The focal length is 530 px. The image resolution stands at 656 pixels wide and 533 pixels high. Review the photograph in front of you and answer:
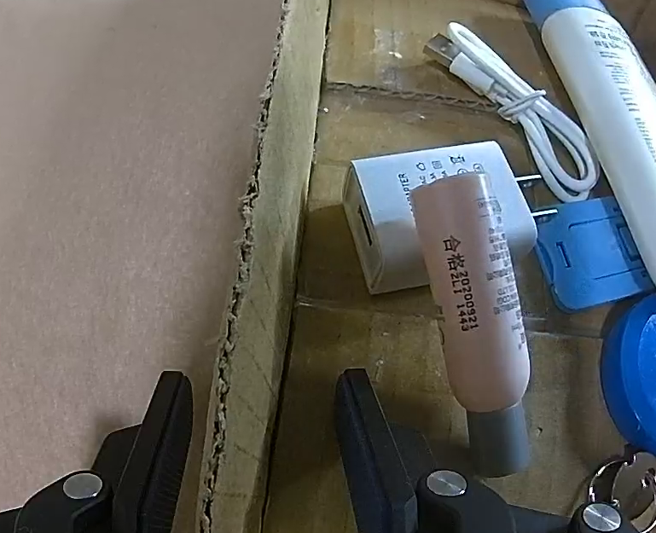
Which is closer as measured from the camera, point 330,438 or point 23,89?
point 330,438

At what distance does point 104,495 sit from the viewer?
7.2 centimetres

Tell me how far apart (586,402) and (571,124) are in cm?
9.1

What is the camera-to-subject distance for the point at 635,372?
0.418ft

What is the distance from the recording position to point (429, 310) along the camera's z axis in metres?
0.145

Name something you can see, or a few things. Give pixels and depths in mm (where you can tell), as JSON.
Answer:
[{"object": "white cable", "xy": [513, 102]}, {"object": "beige tube", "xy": [479, 315], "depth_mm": 111}, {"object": "white charger", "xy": [394, 222], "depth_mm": 133}, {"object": "key", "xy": [629, 486], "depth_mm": 122}]

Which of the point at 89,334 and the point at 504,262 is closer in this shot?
the point at 504,262

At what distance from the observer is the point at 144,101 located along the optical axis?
0.577 ft

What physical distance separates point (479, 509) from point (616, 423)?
84mm

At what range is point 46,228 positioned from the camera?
0.150 m

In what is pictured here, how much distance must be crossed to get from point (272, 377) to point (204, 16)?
16.0 cm

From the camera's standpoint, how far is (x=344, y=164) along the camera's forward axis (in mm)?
166

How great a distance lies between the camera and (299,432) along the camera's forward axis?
12.7 cm

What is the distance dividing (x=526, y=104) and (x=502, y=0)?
0.089 metres

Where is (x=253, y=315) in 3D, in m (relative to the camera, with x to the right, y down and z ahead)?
(-0.012, 0.008, 0.088)

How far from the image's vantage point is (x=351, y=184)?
0.143 m

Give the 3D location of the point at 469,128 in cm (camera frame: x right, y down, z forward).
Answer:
(5.1, -4.8, 17.7)

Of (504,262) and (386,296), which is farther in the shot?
(386,296)
